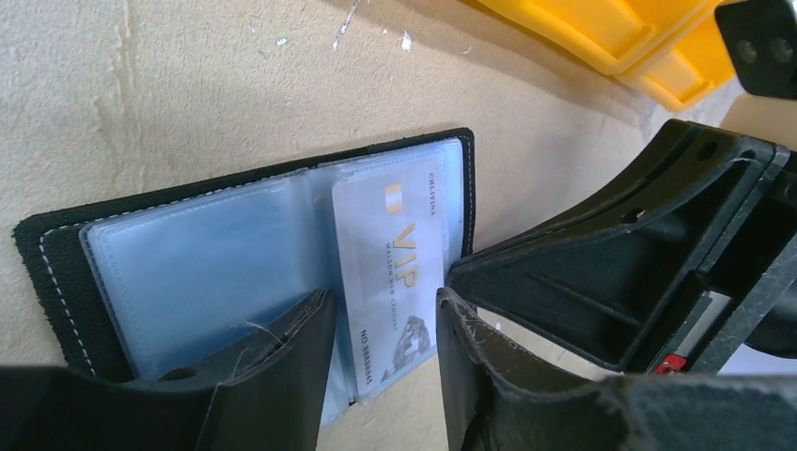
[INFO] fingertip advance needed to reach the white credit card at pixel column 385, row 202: 2.8 centimetres
